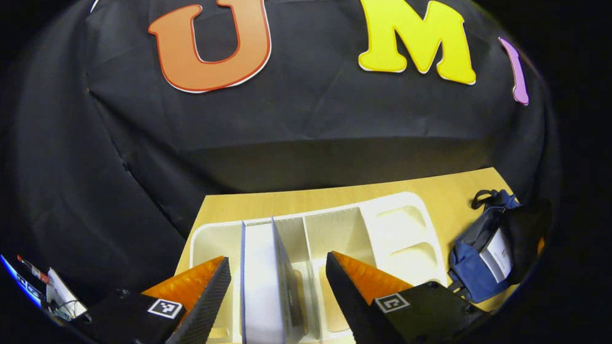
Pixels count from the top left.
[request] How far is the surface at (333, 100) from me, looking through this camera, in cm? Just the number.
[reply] 39.1
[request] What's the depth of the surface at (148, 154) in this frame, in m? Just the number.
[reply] 0.435
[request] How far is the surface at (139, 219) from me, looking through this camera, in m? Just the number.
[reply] 0.462
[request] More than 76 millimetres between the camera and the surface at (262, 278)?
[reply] yes
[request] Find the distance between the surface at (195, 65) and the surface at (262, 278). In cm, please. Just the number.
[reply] 45.5
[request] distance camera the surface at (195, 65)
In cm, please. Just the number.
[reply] 31.1
